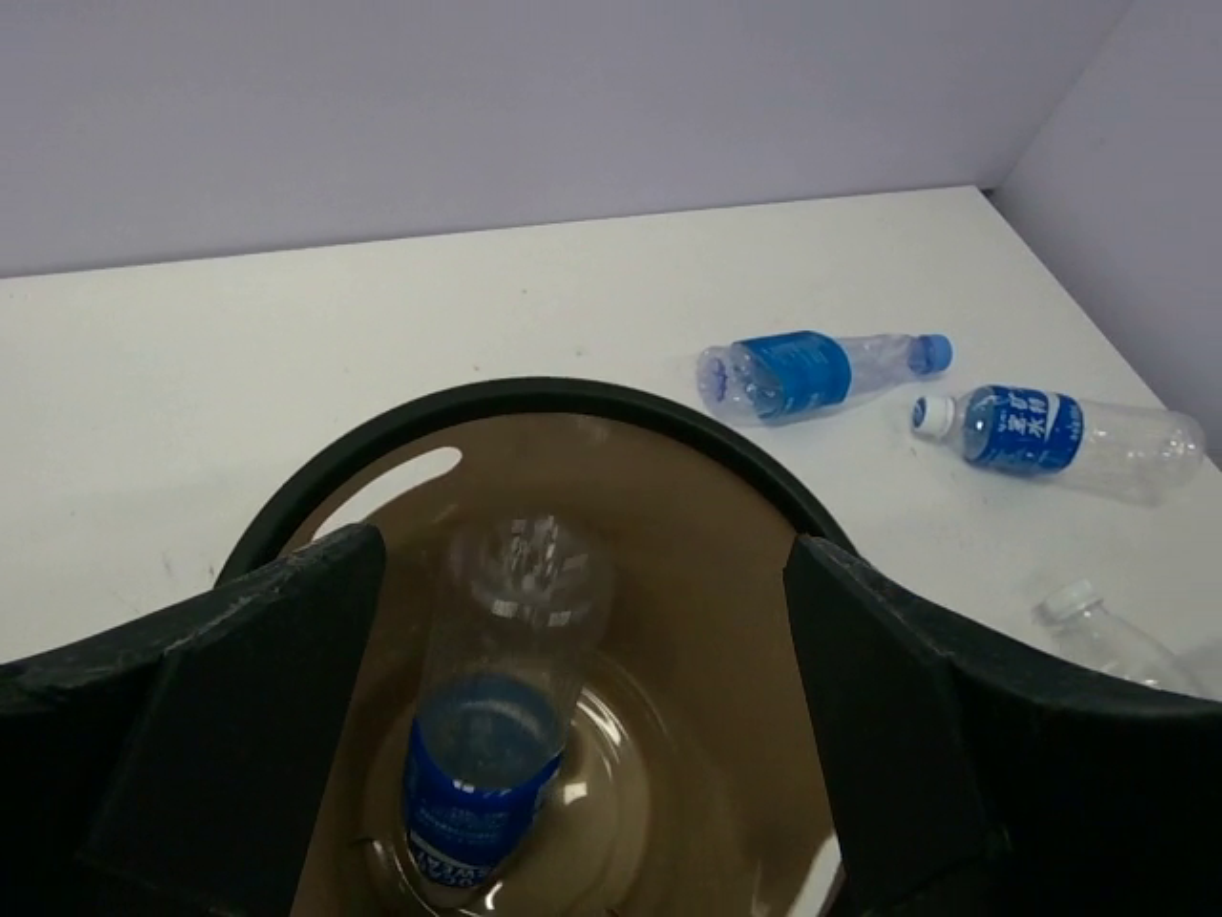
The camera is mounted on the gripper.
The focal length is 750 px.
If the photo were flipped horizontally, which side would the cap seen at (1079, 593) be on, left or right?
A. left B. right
A
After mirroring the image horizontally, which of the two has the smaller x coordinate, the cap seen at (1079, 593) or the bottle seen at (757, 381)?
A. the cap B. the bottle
A
